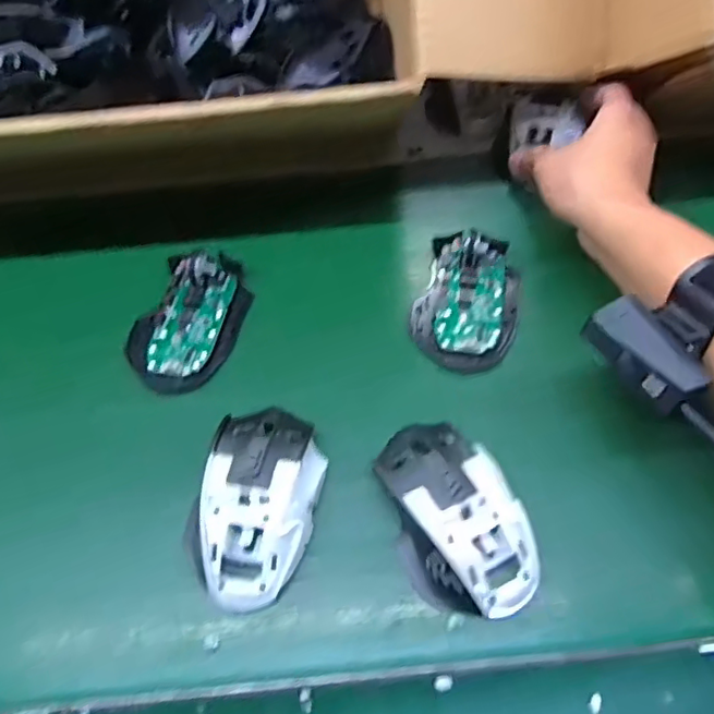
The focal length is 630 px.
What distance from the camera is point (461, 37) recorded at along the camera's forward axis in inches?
15.65

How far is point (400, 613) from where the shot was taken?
0.341 m

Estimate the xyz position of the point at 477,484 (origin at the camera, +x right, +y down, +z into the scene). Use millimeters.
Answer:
(67, 71, 344)

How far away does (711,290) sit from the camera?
0.346m

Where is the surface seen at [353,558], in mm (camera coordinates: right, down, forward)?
(-2, 117, 358)

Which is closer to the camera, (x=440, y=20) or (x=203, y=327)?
(x=440, y=20)

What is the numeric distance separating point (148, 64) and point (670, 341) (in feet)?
1.372

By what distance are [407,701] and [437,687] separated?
0.018 metres

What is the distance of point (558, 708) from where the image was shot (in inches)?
12.22

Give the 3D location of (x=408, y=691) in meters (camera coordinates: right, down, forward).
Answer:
(0.027, 0.172, 0.317)

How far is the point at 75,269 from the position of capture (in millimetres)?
522

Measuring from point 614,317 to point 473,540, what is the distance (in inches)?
5.90

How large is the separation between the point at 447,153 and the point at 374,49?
107mm

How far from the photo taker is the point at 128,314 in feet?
1.820

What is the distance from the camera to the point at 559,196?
434 millimetres

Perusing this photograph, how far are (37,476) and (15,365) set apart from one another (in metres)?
0.087

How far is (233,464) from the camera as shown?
354 mm

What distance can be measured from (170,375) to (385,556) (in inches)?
7.32

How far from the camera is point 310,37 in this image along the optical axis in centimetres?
50.7
